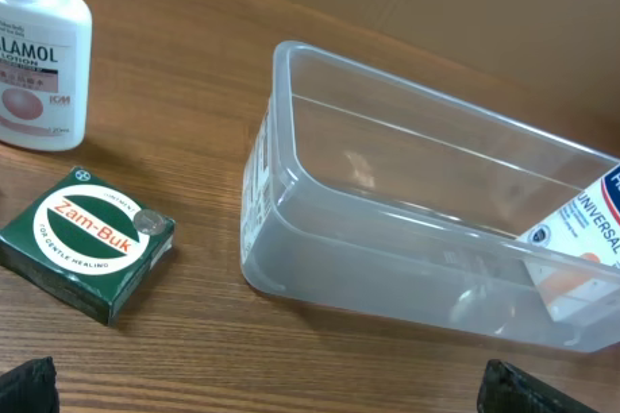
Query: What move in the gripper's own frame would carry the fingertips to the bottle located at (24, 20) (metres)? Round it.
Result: left 0.12 metres, then up 0.07 metres, then forward 0.16 metres
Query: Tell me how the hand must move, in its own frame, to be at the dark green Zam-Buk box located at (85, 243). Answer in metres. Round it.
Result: left 0.09 metres, then down 0.03 metres, then forward 0.12 metres
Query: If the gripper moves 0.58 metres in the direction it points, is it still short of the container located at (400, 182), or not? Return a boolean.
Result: false
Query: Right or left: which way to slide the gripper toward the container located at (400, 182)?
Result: right
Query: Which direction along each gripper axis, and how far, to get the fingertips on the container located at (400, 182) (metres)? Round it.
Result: right 0.11 metres, then down 0.05 metres, then forward 0.27 metres
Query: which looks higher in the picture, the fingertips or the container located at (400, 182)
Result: the container located at (400, 182)
